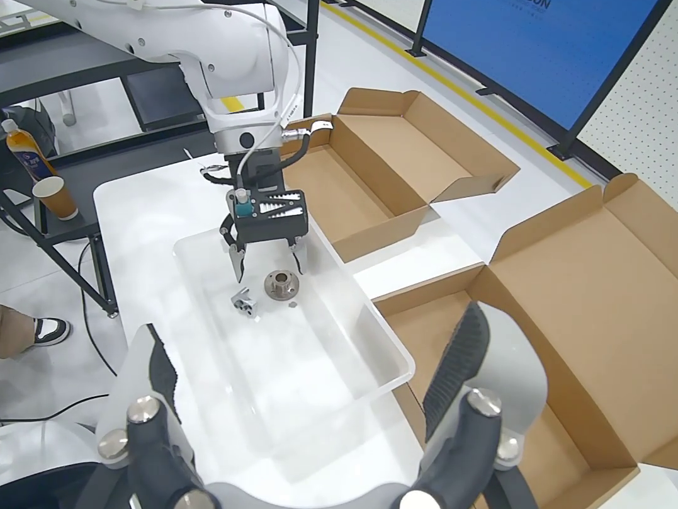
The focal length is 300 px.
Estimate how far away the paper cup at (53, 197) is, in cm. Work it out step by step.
Real size ≈ 11.1 cm
Edges: (44, 179), (65, 220)
Size in the image = √((65 − 44)² + (220 − 179)²) = 46 px
Depth = focal length × real size / size in the image = 300 × 11.1 / 46 = 72.4 cm
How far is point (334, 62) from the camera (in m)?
2.108
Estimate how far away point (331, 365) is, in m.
0.426
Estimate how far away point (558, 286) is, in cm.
42.0
